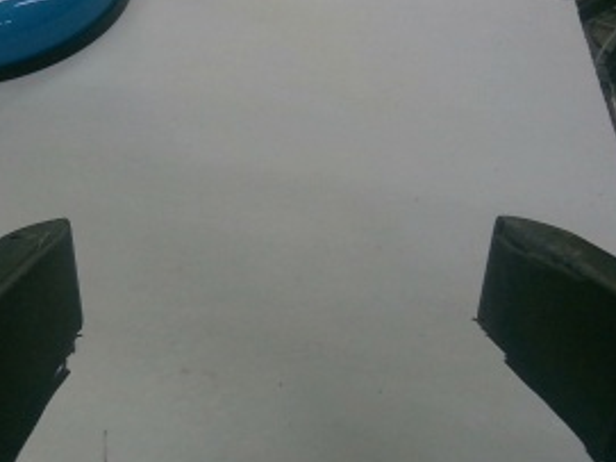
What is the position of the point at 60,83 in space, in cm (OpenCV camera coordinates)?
(-10.6, -6.3, 20.1)

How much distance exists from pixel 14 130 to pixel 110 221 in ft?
0.208

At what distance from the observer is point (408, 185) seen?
0.184 metres

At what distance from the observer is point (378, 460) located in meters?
0.129

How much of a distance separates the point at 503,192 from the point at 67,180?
157 millimetres

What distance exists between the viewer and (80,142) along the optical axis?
182mm

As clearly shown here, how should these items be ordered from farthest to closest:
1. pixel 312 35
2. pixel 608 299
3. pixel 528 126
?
pixel 312 35
pixel 528 126
pixel 608 299

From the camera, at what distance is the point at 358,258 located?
16.4 cm

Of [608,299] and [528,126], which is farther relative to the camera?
[528,126]

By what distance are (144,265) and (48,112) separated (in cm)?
8.7

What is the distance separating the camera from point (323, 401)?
136mm

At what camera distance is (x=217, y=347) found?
14.2 centimetres

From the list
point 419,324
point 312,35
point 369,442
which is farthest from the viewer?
point 312,35

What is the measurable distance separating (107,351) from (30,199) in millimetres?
68

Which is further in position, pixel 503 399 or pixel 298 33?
pixel 298 33

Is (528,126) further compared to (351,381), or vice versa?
(528,126)

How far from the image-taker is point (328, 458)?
0.418 ft

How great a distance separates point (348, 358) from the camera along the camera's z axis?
144mm

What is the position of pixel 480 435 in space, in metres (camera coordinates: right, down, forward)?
(0.045, 0.054, 0.135)

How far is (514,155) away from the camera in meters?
0.197

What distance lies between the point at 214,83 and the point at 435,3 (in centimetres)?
12.0

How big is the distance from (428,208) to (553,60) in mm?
108

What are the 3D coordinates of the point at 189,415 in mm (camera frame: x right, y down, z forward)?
(-32, 50, 130)
